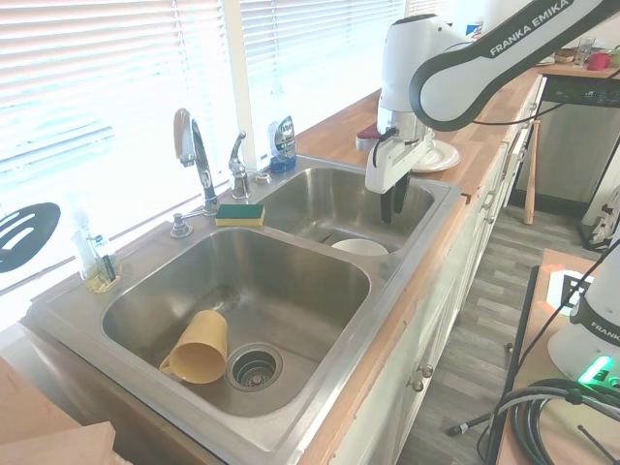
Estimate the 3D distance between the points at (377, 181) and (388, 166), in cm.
3.1
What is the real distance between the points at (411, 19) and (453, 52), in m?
0.119
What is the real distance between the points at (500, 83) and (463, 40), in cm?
12.6
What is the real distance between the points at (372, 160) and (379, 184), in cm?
4.3
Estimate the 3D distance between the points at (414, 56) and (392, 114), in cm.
9.0
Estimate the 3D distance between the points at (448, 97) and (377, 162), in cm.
15.9
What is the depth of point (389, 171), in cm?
63.8
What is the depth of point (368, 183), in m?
0.643
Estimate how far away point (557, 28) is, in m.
0.423
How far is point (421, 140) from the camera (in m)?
0.728
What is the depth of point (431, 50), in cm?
56.6
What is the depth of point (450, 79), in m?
0.478
